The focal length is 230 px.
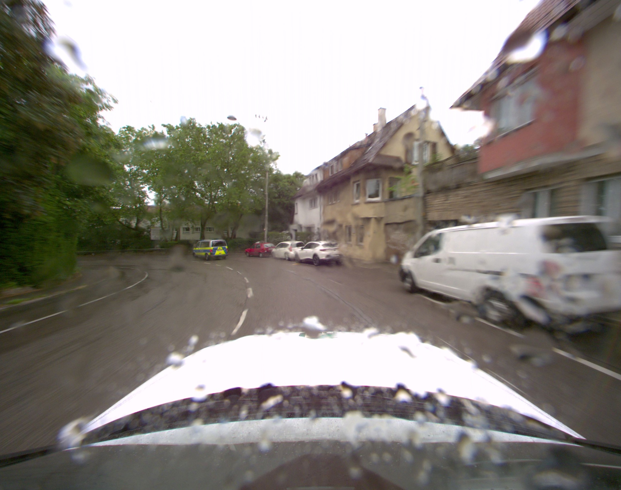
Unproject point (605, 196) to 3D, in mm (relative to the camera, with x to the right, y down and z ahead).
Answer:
(6744, -1075, 5396)

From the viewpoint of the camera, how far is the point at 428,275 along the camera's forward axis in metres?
5.83

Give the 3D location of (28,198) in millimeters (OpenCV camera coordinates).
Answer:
(-8633, -1337, 7012)

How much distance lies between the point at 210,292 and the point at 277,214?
98.6 feet

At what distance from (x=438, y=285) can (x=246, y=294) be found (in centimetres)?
543

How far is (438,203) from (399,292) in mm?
5877

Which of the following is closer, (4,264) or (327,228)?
(4,264)

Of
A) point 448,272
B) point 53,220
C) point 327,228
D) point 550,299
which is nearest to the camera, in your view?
point 550,299

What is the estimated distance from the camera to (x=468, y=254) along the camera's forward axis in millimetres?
4609

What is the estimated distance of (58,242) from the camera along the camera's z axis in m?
10.4

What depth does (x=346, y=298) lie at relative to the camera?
625 cm

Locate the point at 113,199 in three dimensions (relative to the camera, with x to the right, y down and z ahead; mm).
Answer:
(-13674, -2989, 15772)

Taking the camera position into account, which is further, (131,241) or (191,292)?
(131,241)

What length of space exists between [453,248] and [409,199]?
780 centimetres

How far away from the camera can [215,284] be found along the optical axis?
9.59 meters

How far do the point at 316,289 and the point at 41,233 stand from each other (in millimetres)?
11278

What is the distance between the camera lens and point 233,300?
21.5ft

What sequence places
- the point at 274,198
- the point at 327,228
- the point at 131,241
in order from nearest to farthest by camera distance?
1. the point at 327,228
2. the point at 274,198
3. the point at 131,241

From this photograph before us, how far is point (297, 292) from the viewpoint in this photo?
23.9 feet

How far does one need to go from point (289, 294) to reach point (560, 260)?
5787mm

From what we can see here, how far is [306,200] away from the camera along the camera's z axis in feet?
86.9

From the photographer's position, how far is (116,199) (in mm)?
15866

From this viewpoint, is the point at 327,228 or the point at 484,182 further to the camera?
the point at 327,228
